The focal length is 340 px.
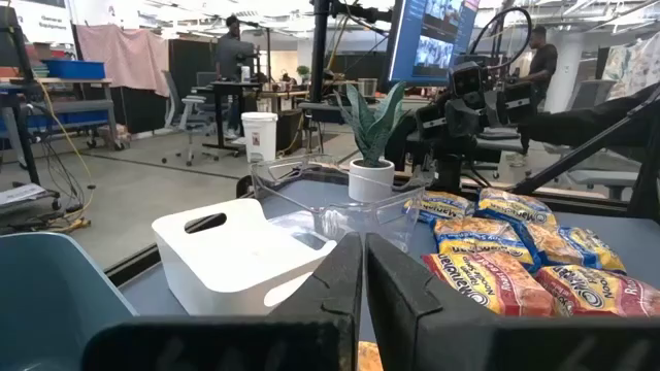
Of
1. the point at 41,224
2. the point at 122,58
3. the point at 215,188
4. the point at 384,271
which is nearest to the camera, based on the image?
the point at 384,271

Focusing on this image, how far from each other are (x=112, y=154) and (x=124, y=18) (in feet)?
7.282

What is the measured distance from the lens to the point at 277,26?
16.427 feet

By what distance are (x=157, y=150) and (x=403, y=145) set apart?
4.454m

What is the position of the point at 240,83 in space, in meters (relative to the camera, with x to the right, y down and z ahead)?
(-1.137, -1.294, 4.113)

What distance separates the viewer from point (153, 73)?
16.704 ft

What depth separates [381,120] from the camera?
64.3 centimetres

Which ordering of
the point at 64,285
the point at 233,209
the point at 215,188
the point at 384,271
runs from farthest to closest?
1. the point at 215,188
2. the point at 233,209
3. the point at 64,285
4. the point at 384,271

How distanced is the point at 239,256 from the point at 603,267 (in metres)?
0.486

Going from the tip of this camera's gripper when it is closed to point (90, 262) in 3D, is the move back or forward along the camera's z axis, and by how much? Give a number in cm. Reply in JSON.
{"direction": "forward", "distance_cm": 11.9}

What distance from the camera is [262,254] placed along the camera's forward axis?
46.9cm

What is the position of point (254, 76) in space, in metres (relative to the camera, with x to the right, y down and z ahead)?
(-1.053, -1.499, 4.458)

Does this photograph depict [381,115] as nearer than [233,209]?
No

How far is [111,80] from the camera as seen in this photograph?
4280 mm

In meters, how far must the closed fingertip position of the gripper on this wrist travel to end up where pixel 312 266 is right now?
0.217

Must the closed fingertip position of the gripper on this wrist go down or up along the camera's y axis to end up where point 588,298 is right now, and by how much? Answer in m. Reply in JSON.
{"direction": "down", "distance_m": 0.088}

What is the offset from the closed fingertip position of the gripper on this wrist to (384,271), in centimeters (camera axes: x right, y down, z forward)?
(0.2, 0.1, -3.0)

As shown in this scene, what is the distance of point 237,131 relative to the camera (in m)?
4.656

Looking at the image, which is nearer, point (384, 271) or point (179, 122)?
point (384, 271)

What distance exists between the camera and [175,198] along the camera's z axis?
303.9cm

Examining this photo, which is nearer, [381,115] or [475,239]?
[475,239]

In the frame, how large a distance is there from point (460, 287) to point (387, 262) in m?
0.316

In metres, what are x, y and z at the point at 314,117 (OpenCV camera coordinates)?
(-0.072, -0.272, 1.285)

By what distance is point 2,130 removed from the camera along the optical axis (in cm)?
351.4

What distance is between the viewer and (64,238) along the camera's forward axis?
0.257 meters

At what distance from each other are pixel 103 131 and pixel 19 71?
2.427 meters

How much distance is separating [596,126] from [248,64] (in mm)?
4310
